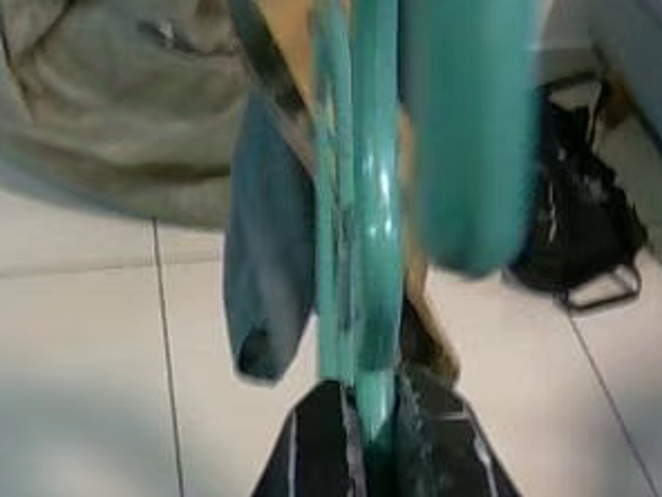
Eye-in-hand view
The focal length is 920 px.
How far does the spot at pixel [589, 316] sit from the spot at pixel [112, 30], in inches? ~28.5 in
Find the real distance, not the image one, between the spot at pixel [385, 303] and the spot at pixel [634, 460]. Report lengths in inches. ~43.0 in
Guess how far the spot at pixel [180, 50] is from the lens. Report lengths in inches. ~41.2 in
